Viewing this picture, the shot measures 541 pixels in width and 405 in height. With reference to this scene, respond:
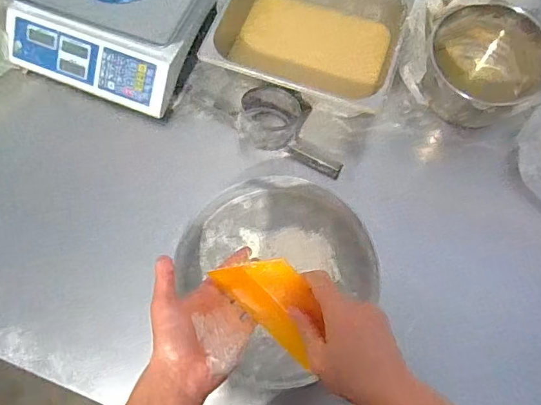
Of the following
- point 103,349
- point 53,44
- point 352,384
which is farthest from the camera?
point 53,44

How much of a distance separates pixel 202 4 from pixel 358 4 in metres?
0.287

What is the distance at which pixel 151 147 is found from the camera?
83.5cm

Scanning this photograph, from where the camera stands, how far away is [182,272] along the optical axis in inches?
28.00

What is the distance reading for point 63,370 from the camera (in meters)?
0.710

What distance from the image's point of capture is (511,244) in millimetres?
789

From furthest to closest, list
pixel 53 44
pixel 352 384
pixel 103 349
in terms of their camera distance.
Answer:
pixel 53 44
pixel 103 349
pixel 352 384

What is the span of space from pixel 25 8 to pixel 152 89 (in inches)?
10.83

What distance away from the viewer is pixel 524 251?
2.560 feet

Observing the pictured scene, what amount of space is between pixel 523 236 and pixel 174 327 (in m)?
0.616

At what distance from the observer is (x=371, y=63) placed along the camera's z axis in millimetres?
829

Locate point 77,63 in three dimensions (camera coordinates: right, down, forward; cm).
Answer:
(-34.8, -25.3, 79.9)

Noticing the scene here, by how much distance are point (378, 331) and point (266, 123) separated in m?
0.451

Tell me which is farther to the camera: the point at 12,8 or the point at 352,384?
the point at 12,8

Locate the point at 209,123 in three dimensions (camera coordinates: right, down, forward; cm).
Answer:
(-11.3, -14.9, 83.7)

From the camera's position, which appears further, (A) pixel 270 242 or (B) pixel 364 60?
(B) pixel 364 60

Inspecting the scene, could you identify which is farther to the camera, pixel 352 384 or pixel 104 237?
pixel 104 237

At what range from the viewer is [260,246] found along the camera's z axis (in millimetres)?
739

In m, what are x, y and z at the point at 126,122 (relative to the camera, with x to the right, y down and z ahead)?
(-0.266, -0.150, 0.831)

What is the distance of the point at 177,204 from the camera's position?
0.811 m

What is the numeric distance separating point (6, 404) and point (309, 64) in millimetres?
1423

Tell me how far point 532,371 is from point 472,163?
353 millimetres

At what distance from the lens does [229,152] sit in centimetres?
84.2
